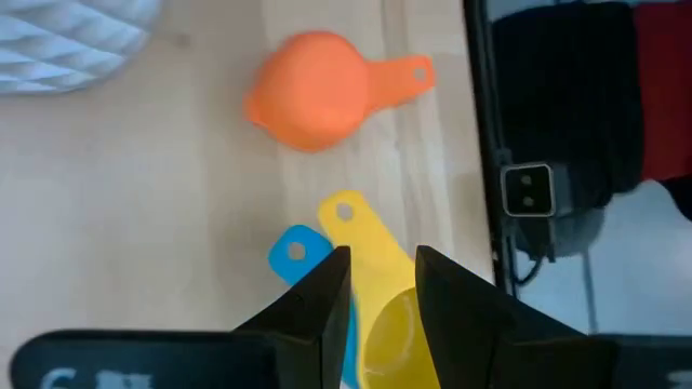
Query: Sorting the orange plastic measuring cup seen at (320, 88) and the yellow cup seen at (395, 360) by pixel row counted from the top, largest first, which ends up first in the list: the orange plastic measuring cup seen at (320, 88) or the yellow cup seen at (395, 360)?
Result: The yellow cup
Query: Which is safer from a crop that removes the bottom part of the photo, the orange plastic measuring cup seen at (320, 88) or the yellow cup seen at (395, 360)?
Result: The orange plastic measuring cup
